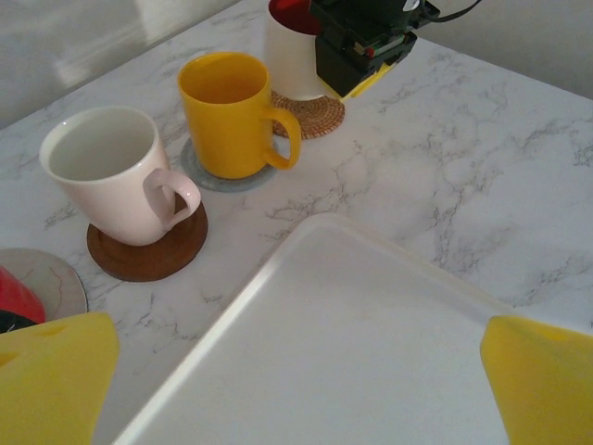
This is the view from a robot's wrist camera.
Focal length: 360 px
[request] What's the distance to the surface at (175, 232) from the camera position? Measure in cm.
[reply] 33.6cm
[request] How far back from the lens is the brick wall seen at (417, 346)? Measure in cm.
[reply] not in view
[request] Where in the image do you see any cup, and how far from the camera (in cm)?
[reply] (290, 51), 34.6cm
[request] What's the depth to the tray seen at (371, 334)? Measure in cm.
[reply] 29.0cm
